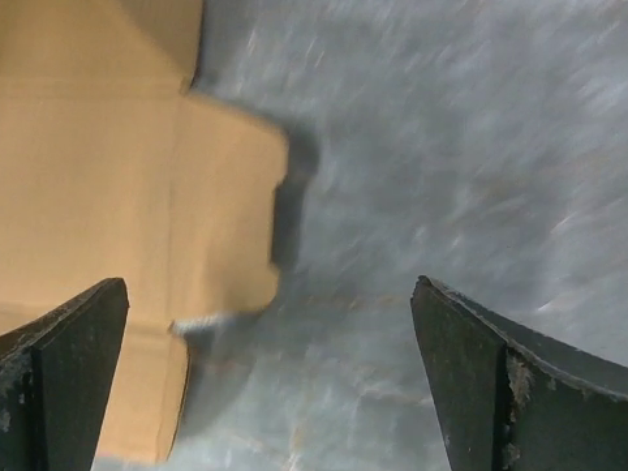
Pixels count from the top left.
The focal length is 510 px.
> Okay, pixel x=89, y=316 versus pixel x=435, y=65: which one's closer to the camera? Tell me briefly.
Pixel x=89, y=316 is nearer the lens.
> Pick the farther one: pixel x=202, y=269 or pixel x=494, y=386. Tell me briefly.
That's pixel x=202, y=269.
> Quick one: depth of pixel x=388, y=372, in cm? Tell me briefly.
That's 18.0 centimeters.
